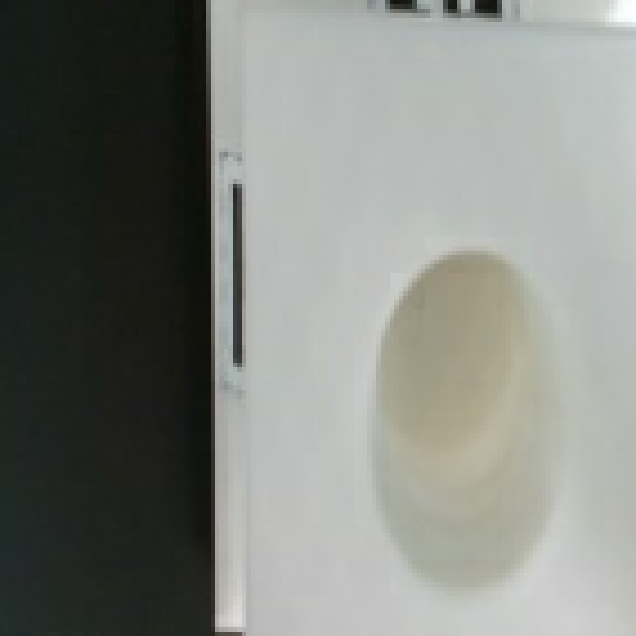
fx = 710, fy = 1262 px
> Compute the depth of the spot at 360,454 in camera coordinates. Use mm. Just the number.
87
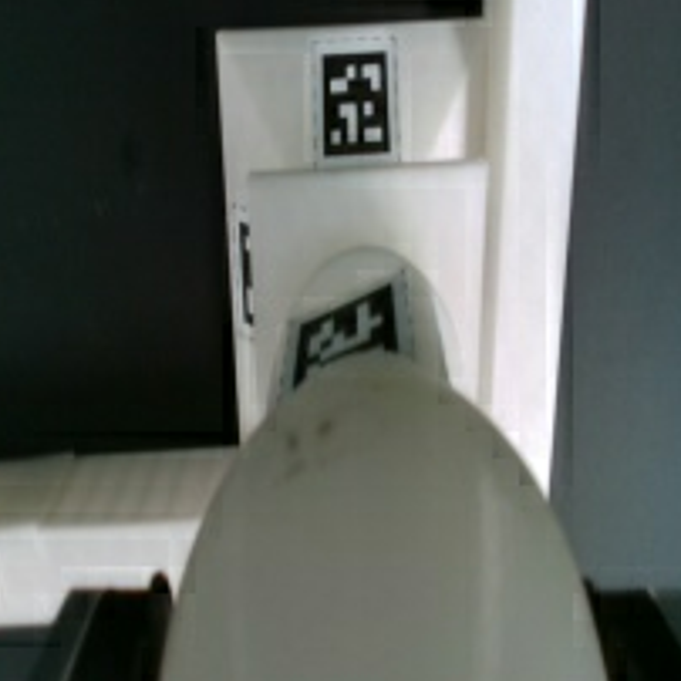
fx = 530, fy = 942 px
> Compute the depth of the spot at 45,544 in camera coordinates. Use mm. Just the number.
176
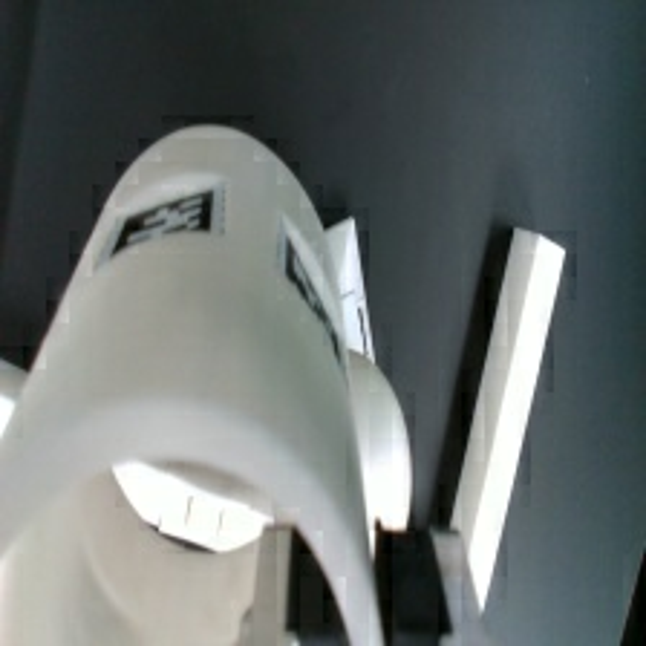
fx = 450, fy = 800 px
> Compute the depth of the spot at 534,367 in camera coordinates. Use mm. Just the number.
309
